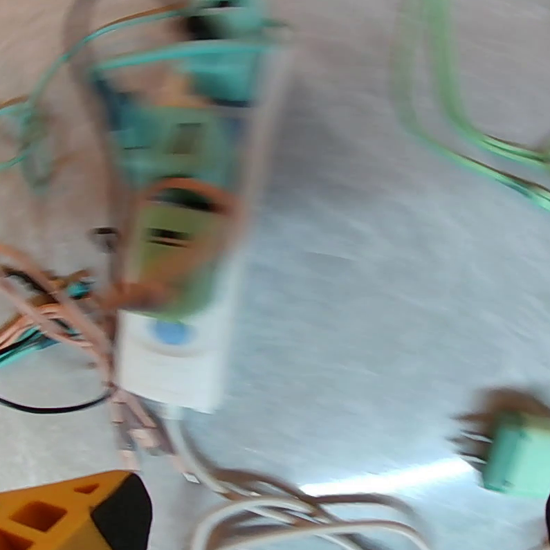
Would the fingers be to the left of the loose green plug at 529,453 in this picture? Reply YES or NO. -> YES
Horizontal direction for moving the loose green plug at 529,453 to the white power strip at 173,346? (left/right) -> left
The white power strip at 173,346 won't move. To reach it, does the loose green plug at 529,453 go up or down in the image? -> up
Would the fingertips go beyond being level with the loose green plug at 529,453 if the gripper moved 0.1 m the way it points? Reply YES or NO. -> YES
